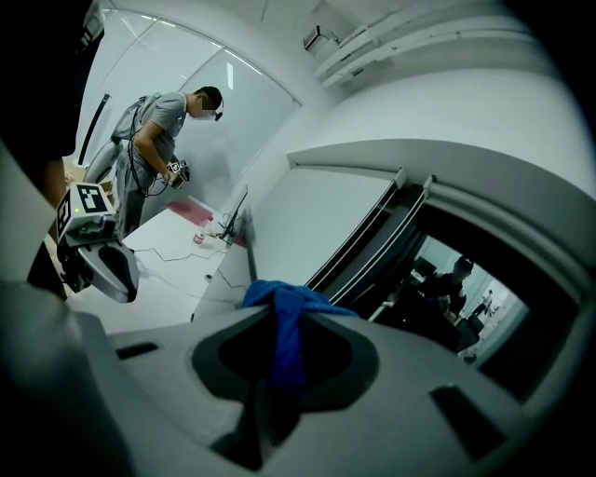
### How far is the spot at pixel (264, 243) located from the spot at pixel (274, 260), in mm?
262 millimetres

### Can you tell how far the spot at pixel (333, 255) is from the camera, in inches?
22.9 inches

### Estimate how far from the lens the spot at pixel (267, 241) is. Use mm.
1054 millimetres

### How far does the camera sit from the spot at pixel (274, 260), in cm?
86.4 centimetres

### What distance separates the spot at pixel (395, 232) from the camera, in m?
0.492 metres

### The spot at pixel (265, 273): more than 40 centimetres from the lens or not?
Yes

